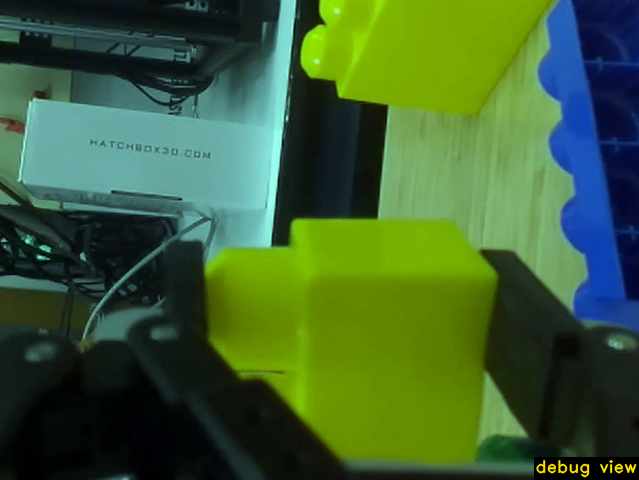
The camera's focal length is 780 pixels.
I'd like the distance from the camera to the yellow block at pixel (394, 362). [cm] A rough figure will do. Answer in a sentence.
The camera depth at the yellow block at pixel (394, 362) is 16 cm.
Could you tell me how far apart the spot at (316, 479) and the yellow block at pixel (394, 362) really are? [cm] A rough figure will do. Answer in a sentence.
Measured point to point, the spot at (316, 479) and the yellow block at pixel (394, 362) are 8 cm apart.
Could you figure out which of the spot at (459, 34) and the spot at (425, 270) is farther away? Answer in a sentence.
Between the spot at (459, 34) and the spot at (425, 270), the one lying at greater depth is the spot at (459, 34).
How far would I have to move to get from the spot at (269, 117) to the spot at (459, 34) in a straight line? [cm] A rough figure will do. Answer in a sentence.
From the spot at (269, 117) to the spot at (459, 34) it is 36 cm.
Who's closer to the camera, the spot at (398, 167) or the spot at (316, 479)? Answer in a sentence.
In the depth comparison of the spot at (398, 167) and the spot at (316, 479), the closer one is the spot at (316, 479).
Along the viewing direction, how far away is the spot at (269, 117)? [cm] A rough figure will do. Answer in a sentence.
The z-distance from the camera to the spot at (269, 117) is 73 cm.
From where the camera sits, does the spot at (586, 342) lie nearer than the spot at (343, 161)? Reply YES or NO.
YES
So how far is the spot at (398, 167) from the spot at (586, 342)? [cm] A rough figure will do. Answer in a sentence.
The 3D distance between the spot at (398, 167) and the spot at (586, 342) comes to 41 cm.
